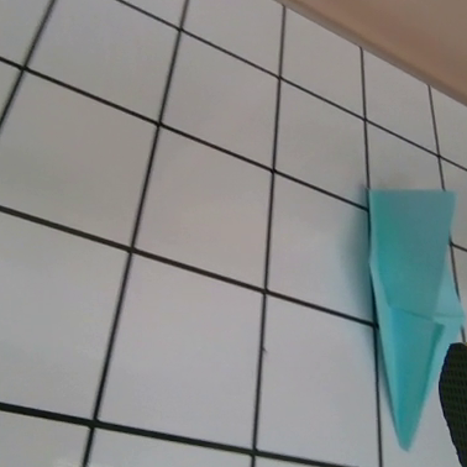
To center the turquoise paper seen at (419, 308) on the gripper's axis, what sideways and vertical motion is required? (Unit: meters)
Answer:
Move the gripper 0.164 metres right and 0.173 metres down.
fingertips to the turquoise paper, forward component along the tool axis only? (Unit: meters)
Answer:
It's 0.220 metres.
